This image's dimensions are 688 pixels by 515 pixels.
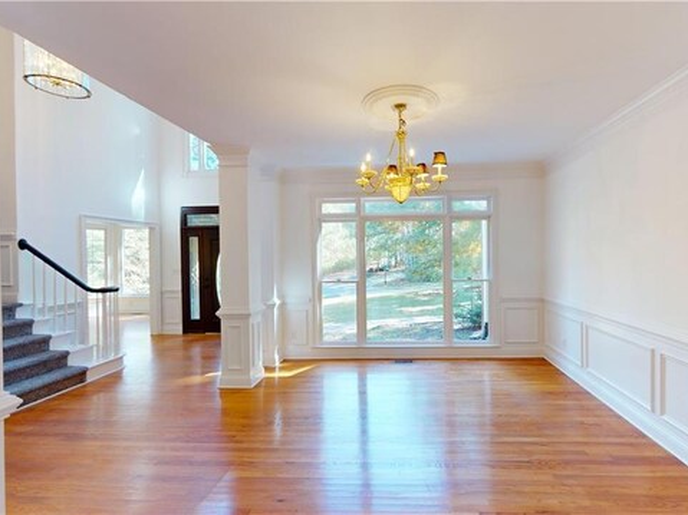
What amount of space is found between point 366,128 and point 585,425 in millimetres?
3129

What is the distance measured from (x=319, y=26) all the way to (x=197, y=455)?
2.88 metres

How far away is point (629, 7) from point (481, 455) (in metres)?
2.76

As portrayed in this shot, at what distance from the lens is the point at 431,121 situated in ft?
11.1

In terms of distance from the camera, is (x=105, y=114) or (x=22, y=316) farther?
(x=105, y=114)

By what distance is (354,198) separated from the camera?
555 centimetres

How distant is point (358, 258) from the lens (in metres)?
5.60

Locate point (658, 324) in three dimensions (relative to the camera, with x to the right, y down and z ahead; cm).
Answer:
(232, 50, 271)

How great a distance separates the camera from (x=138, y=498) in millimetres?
2530

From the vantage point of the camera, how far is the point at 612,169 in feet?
10.9

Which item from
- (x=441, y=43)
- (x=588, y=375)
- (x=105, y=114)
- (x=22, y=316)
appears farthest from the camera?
(x=105, y=114)

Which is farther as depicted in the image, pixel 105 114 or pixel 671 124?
pixel 105 114

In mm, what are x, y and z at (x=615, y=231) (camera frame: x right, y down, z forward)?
(2415, -231, 3315)

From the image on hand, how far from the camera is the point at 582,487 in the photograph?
2.28 meters

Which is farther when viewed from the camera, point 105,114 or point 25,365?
point 105,114

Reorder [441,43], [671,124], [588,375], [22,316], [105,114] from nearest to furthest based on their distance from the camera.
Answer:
[441,43], [671,124], [588,375], [22,316], [105,114]

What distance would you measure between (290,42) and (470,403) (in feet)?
10.7

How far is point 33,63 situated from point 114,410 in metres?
3.72

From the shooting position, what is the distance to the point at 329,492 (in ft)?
7.97

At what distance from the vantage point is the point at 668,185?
8.48 ft

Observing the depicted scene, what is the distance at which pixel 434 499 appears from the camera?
7.45 ft

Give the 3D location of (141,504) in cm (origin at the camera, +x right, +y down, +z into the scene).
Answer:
(-115, 143, 247)

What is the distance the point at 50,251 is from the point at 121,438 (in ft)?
11.3
